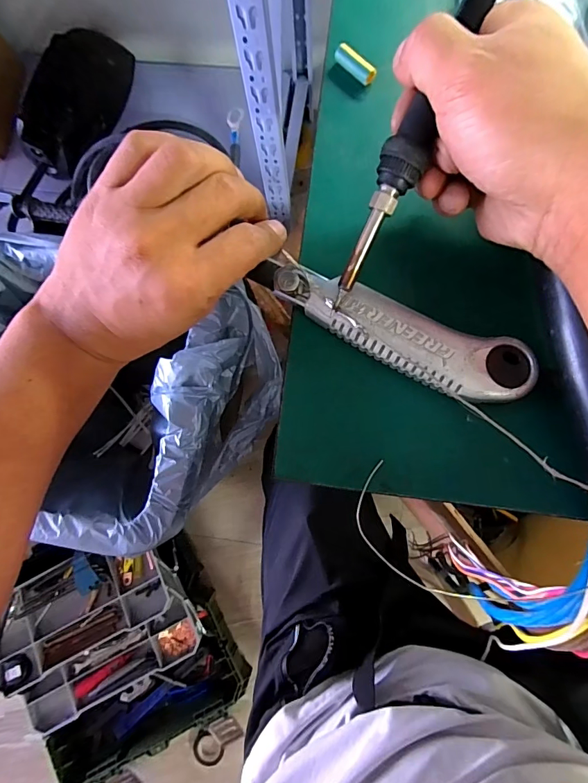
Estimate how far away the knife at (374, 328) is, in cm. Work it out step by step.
Edge pixels: (247, 277), (535, 384)
True size across the view ≈ 16.7 cm
Apparent size = √((535 − 247)² + (384 − 277)²) = 307 px
Focal length ≈ 420 px
Depth = focal length × true size ÷ apparent size = 420 × 16.7 ÷ 307 = 22.8 cm
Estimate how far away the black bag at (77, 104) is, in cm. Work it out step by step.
Edge pixels: (112, 39), (47, 172)
True size across the view ≈ 34.7 cm
Apparent size = √((112 − 47)² + (172 − 39)²) = 148 px
Depth = focal length × true size ÷ apparent size = 420 × 34.7 ÷ 148 = 98.5 cm
